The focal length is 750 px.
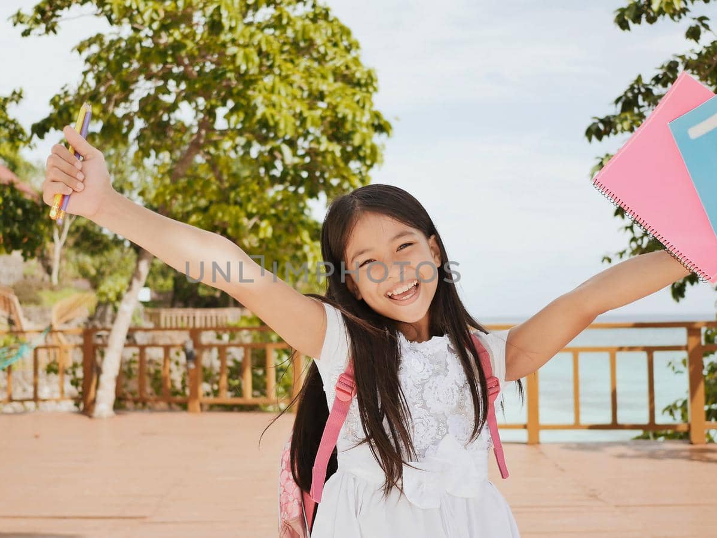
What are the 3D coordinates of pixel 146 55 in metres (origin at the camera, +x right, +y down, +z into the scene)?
(-1.77, -1.78, 6.16)

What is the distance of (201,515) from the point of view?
3597mm

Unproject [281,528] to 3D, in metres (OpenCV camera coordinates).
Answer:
(-0.15, 0.50, 1.43)

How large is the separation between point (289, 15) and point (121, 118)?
183cm

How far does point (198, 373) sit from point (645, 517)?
14.9 ft

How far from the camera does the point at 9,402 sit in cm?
711

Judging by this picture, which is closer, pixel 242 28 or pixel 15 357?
pixel 242 28

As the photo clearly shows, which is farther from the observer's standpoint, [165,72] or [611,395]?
[165,72]

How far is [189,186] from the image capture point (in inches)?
268

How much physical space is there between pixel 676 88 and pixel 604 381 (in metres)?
35.6

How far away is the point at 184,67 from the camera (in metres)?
6.47

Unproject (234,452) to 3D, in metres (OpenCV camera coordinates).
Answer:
(-0.86, 1.27, 5.16)

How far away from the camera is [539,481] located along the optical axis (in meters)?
4.28

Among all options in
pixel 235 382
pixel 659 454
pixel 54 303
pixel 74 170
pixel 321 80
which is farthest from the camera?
pixel 54 303

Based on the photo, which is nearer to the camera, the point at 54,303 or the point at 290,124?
the point at 290,124

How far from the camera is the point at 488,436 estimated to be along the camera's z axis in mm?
1407

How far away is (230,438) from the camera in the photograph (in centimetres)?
572

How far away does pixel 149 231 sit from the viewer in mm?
1152

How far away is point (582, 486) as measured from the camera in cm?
416

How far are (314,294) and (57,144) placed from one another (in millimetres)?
557

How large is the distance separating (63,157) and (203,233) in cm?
24

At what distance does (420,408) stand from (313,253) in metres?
5.27

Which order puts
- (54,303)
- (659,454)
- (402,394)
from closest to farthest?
(402,394) < (659,454) < (54,303)
